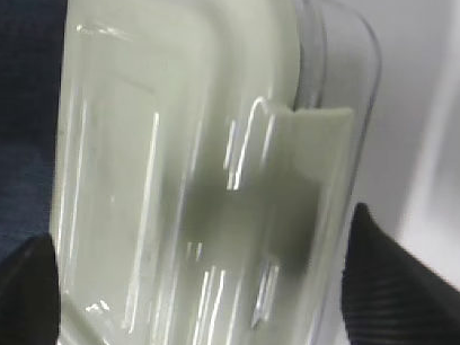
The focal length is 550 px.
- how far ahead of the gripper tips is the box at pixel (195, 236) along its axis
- 8 millimeters.
